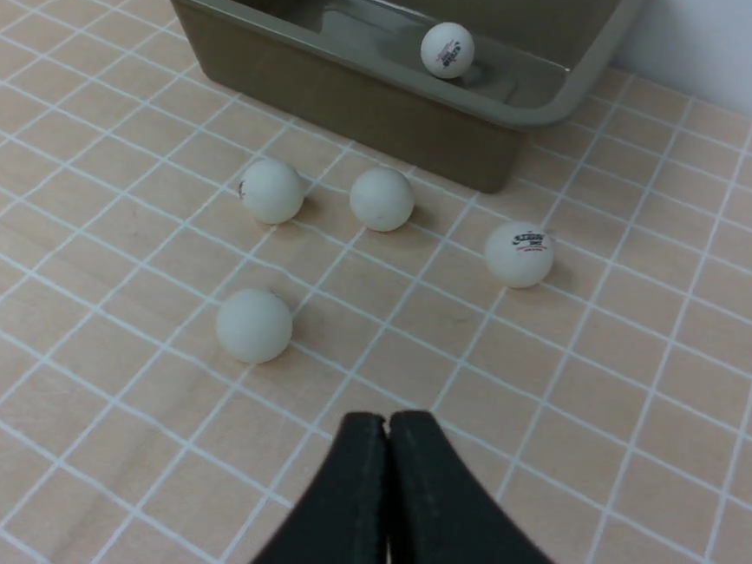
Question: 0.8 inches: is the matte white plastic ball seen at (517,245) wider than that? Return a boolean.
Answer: True

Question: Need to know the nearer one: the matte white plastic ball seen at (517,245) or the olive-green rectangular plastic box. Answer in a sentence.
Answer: It looks like the matte white plastic ball is nearer.

